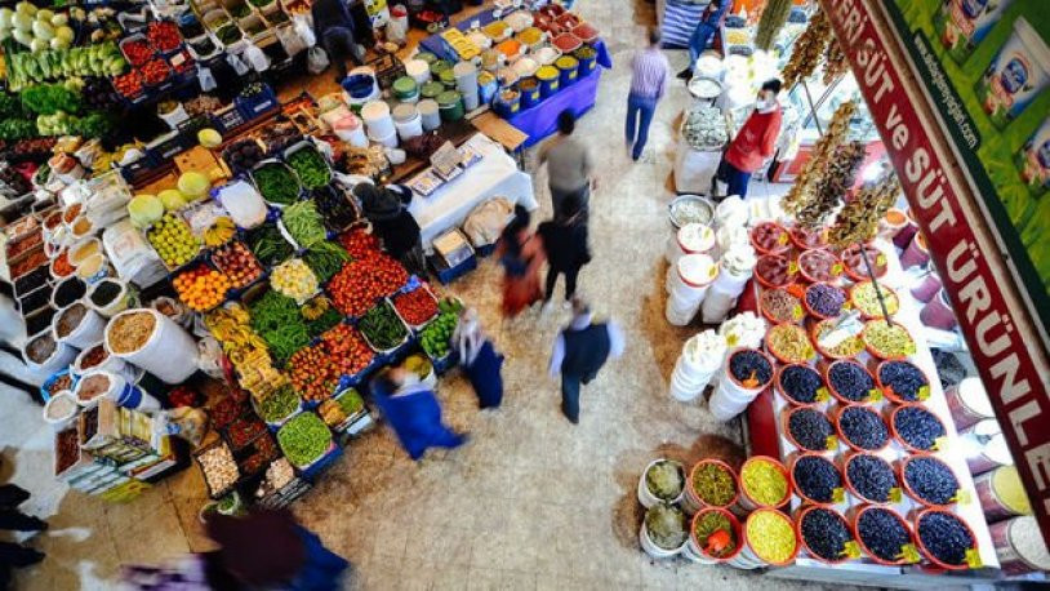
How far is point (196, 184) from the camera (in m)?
5.76
